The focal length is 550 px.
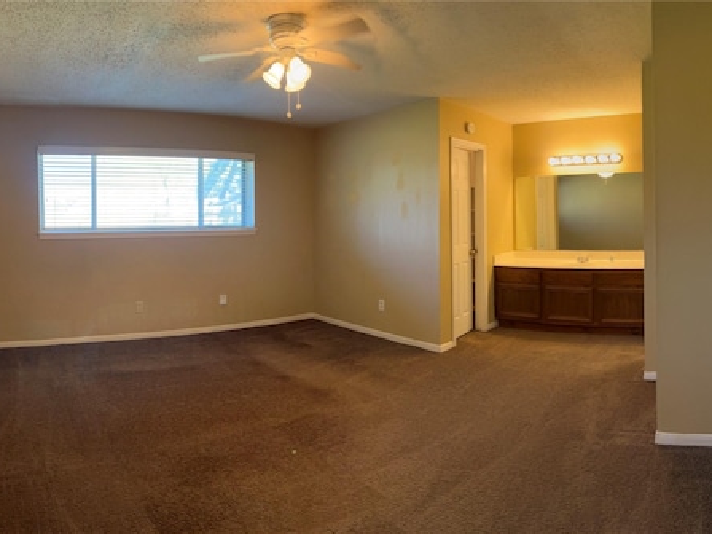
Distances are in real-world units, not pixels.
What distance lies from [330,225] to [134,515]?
4.76m

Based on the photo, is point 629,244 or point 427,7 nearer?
point 427,7

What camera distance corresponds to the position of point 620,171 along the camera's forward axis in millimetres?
6058

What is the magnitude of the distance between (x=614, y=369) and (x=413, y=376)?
171 centimetres

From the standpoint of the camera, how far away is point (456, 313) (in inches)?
227

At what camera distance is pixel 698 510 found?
2285 mm

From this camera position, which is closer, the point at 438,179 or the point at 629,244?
the point at 438,179

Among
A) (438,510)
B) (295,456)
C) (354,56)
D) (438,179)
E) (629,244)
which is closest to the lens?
(438,510)

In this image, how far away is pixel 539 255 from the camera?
265 inches

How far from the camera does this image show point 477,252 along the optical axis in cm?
611

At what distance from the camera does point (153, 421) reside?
364 centimetres

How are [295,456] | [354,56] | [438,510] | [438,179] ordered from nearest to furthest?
[438,510] < [295,456] < [354,56] < [438,179]

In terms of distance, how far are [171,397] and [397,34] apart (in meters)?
3.01

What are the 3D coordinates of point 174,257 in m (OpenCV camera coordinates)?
(-2.06, -0.11, 6.39)

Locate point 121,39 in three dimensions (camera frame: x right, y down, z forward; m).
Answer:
(-1.53, -1.49, 3.70)

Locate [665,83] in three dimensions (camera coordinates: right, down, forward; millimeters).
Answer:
(1678, -994, 2871)

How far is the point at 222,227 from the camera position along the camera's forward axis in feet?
21.9

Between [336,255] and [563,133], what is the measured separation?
3077 millimetres

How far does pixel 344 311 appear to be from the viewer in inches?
264

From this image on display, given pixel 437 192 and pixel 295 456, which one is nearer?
pixel 295 456

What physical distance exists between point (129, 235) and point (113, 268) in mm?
400

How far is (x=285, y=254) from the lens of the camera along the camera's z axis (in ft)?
23.2

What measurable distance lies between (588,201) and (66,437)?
567 cm
